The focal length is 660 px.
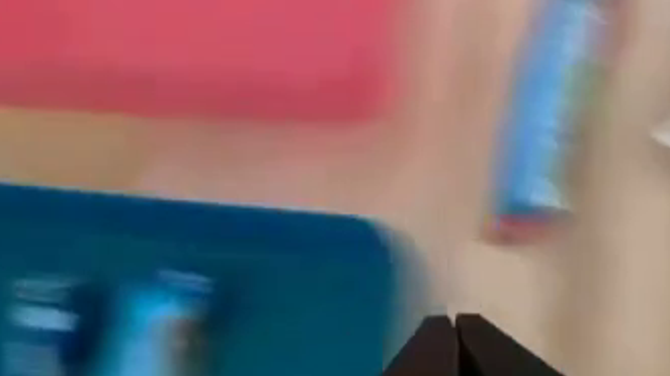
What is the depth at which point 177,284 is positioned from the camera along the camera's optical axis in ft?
0.866

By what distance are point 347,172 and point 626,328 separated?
0.434 ft

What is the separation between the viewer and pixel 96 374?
26.4 centimetres

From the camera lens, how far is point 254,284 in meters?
0.272

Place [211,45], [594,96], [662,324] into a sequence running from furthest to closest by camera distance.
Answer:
1. [211,45]
2. [594,96]
3. [662,324]

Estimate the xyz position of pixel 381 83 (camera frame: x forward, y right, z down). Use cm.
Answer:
(29.5, 2.1, -4.6)

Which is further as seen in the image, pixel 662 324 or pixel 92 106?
pixel 92 106

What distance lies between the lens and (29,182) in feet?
1.041

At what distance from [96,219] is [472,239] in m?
0.151

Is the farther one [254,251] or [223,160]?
[223,160]

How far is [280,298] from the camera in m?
0.268

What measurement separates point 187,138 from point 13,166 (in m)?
0.086

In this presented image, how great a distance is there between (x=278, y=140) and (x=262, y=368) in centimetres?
10.0

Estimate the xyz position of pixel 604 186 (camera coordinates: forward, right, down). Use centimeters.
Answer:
(26.4, 11.2, 0.0)

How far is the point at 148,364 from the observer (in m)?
0.254

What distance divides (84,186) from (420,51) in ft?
0.544

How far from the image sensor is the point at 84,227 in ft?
0.935

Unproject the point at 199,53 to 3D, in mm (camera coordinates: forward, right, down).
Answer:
(315, -62, -62)

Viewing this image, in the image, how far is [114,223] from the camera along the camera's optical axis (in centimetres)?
26.2

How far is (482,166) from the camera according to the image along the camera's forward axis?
0.277 m

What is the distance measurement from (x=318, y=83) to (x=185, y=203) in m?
0.101

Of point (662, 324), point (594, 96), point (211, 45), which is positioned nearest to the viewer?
point (662, 324)
